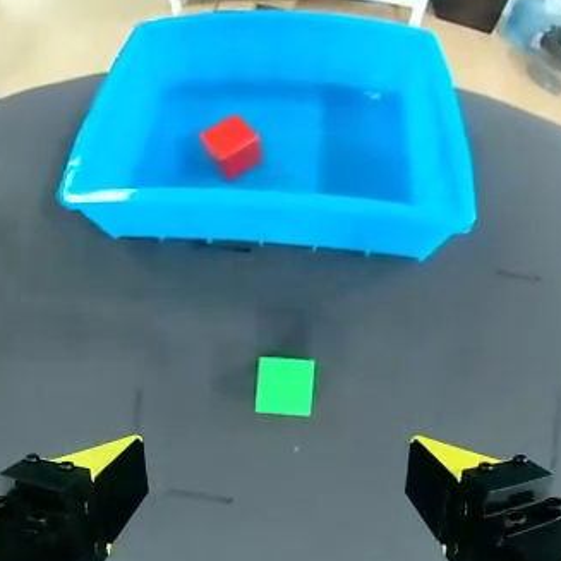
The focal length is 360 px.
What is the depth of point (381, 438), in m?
0.21
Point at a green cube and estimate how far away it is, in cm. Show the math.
Pixel: (283, 386)
Opposite edges: (254, 386), (314, 386)
Size in pixels = 314 − 254 = 60 px
Physical size ≈ 3.2 cm
Depth = focal length × physical size / size in pixels = 360 × 3.2 / 60 = 19.2 cm
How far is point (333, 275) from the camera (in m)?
0.23
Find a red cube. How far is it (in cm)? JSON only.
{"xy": [232, 144], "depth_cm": 21.1}
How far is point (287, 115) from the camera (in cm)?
24.8
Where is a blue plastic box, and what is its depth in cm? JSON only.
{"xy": [275, 218], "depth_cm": 18.6}
